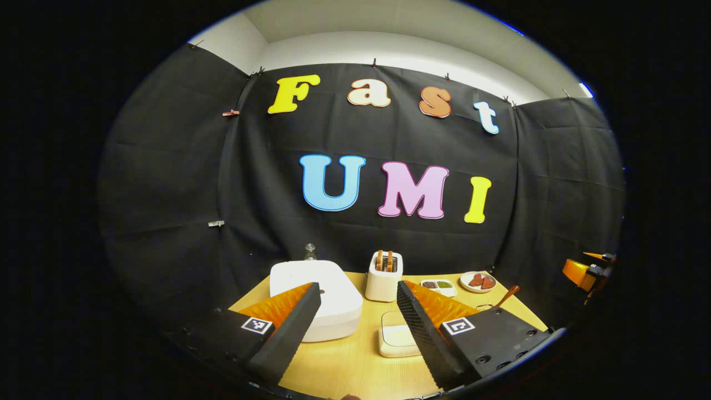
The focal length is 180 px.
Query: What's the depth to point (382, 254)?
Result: about 27.1 inches
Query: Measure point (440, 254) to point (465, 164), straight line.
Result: about 22.3 inches
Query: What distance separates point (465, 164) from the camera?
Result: about 31.7 inches
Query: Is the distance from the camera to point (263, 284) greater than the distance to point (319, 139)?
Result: no
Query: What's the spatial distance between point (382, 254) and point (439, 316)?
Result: about 25.1 inches
